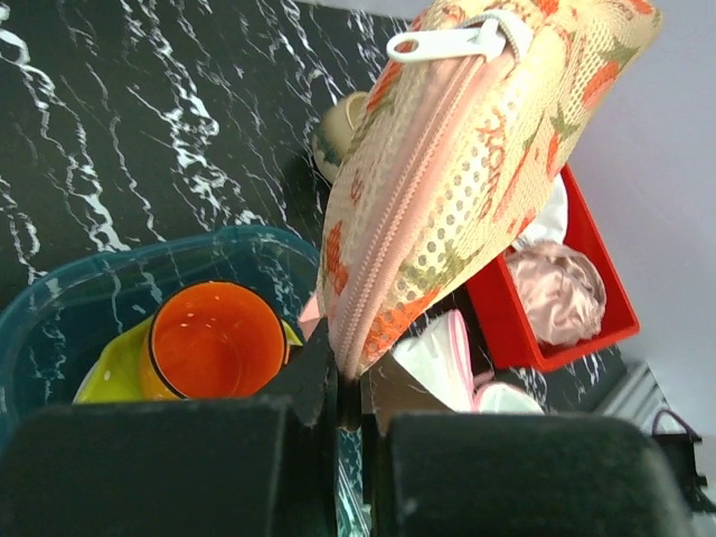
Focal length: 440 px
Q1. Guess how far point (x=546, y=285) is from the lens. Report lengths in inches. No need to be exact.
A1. Approximately 24 inches.

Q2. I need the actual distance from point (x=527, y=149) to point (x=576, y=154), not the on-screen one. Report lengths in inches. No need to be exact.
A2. Approximately 32 inches.

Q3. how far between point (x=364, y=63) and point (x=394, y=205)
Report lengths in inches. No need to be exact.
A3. Approximately 26 inches.

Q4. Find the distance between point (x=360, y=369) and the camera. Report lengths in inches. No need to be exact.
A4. Approximately 4 inches.

